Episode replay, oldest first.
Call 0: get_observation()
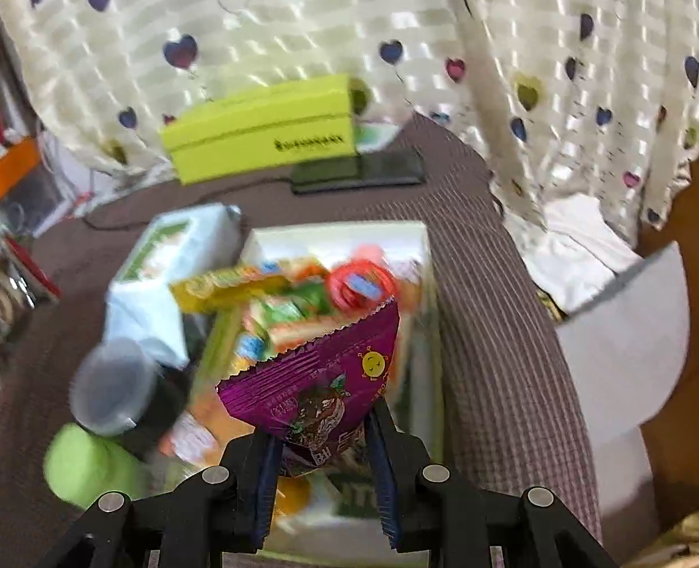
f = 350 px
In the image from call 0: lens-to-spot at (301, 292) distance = 10in.
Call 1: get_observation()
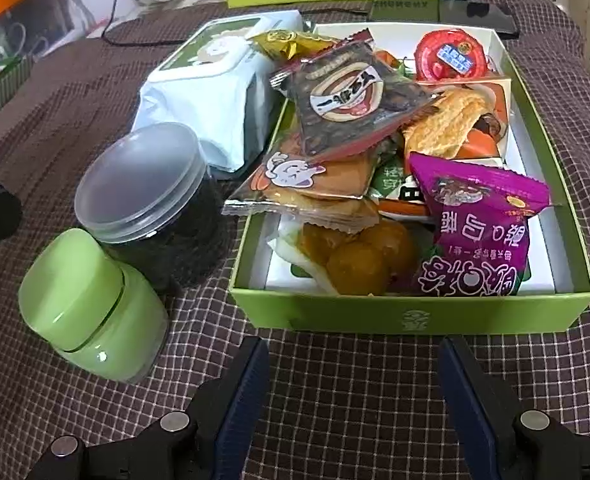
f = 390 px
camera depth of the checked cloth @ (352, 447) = 5in.
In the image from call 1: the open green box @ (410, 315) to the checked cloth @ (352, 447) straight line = 2in.
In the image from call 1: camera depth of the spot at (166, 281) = 7in.
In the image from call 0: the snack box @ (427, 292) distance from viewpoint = 9in.
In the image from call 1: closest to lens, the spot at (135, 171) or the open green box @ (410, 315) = The open green box @ (410, 315).
